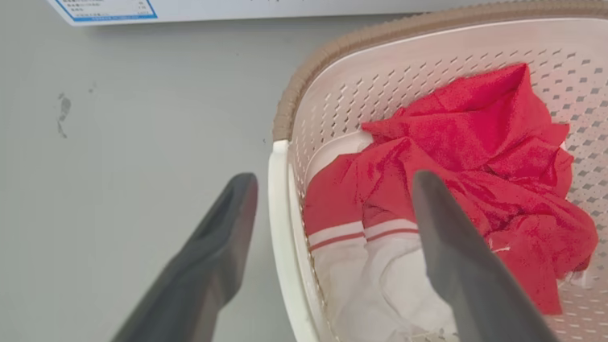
Q1. Depth order question: does pixel (x=596, y=336) come after pixel (x=297, y=4) going away from the camera? (yes/no)
A1. No.

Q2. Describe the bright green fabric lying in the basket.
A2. The fabric in the basket isn't green; it is red, with some white.

Q3. From this vantage point, how far off is the bare floor near (x=31, y=203)?
A3. ~365 millimetres.

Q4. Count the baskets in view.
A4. There is one basket.

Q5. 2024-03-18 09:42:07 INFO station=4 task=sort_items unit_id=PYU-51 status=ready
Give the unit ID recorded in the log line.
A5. PYU-51

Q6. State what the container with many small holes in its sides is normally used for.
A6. Holding laundry

